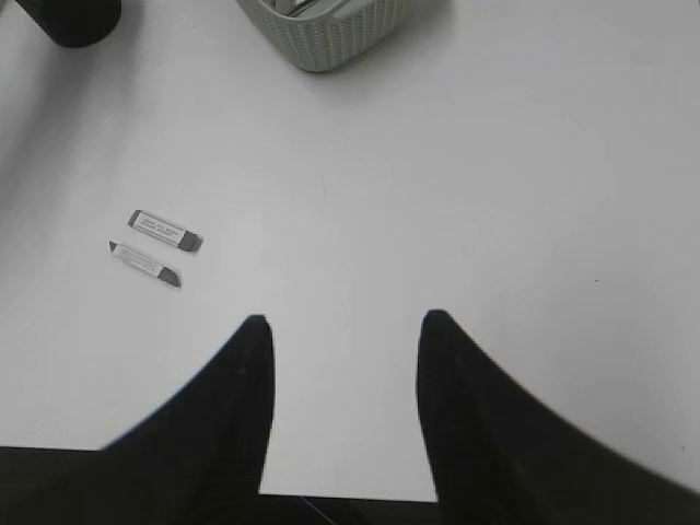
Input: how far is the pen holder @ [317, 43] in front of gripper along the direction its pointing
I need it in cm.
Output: approximately 35.3 cm
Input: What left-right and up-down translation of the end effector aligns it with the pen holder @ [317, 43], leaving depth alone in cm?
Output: 1.6 cm left; 4.0 cm up
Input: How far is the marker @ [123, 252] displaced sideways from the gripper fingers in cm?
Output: 17.5 cm left
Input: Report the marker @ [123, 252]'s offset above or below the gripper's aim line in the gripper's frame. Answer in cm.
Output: 11.4 cm down
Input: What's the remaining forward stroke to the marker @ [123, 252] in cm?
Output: approximately 29.8 cm
